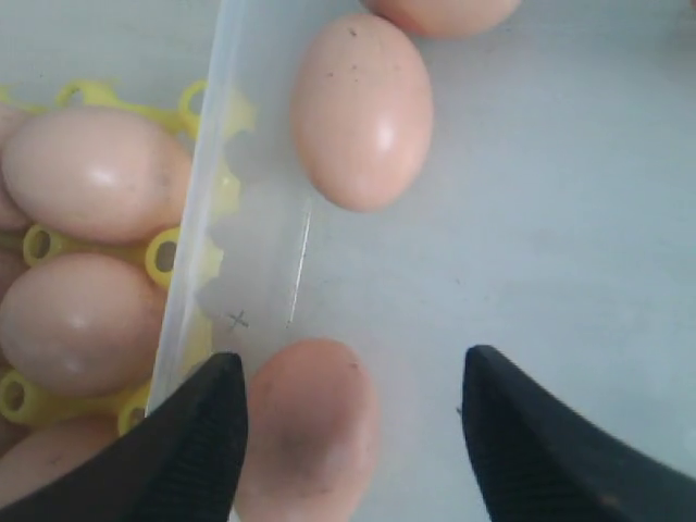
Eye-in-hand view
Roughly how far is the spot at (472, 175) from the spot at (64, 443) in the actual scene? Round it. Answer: 14 cm
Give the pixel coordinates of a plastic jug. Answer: There isn't a plastic jug in this view.
